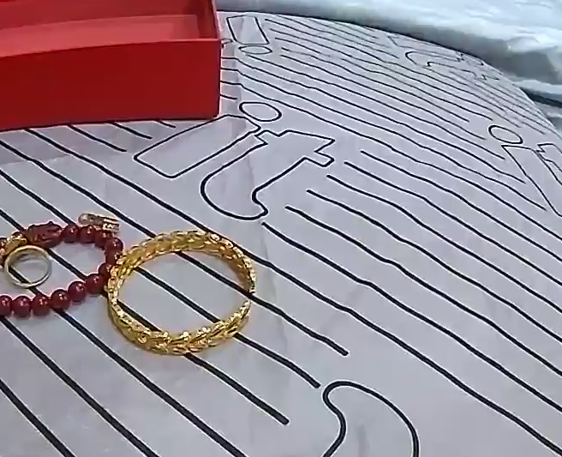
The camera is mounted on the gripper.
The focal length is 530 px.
Which has more distance from the camera: the spot at (97,150) or the spot at (164,292)?
=> spot at (97,150)
Which has more distance from the camera: the spot at (158,284) or the spot at (153,358)?
=> spot at (158,284)
Which has more distance from the camera: the spot at (278,279) or the spot at (319,399)?
=> spot at (278,279)
Please tell me the depth of the spot at (458,187) as seen from the camera. [centimeters] Leave out the unit.
=> 28.6
